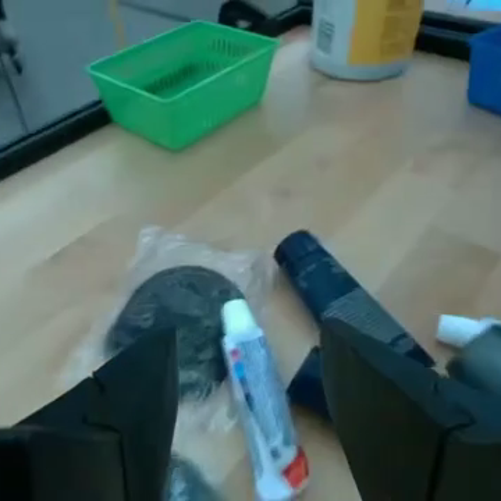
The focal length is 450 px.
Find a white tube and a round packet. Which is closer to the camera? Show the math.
White tube: pixel (256, 405), depth ≈ 20.1 cm
Round packet: pixel (176, 313), depth ≈ 25.8 cm
Depths: 20.1 < 25.8
Closer to the camera: white tube
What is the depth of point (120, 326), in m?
0.256
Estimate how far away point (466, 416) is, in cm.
6.1
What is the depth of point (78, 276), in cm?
29.6
